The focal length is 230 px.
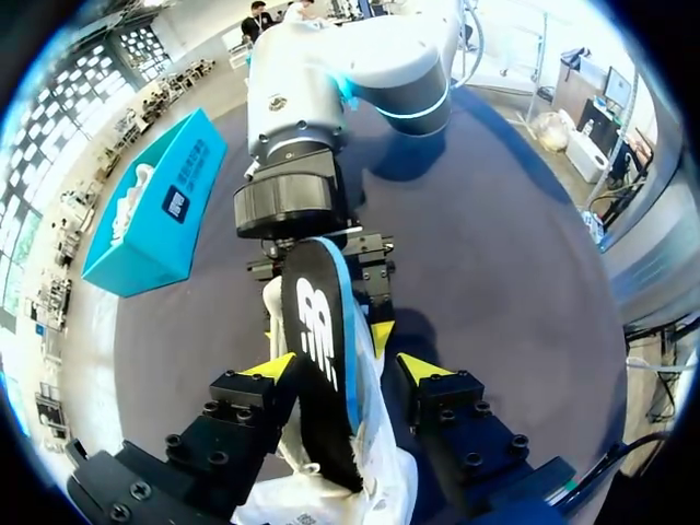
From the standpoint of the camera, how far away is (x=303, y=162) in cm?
16.4

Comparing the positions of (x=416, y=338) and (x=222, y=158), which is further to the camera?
(x=222, y=158)

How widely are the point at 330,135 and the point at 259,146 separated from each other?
0.062 metres

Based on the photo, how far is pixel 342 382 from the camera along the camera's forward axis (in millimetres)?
103

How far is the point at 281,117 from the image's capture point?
15.2 centimetres

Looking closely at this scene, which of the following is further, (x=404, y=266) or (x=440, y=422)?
(x=404, y=266)

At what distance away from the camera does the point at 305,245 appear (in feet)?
0.377

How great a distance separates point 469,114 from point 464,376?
48.6 cm

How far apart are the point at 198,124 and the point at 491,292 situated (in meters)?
0.599

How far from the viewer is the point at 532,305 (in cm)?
19.8

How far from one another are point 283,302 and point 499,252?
9.56 inches

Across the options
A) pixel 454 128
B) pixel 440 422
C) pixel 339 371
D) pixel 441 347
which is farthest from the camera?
pixel 454 128

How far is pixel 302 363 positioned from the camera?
12.0cm

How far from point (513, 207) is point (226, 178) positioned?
19.95 inches

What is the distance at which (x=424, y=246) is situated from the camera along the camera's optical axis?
25.6 cm

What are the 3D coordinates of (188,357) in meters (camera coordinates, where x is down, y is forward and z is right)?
(0.131, 0.263, -0.234)

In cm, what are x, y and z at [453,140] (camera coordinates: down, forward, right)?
(-21.5, 31.8, 17.8)

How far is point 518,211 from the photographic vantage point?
0.245 m

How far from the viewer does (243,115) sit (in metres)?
0.543

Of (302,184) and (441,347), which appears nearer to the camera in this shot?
(302,184)

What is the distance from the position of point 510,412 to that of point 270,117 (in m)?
0.360

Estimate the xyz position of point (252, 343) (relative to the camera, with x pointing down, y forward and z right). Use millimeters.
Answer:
(92, 253, -116)

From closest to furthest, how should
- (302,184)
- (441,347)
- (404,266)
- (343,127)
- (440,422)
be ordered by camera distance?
(440,422), (302,184), (343,127), (441,347), (404,266)
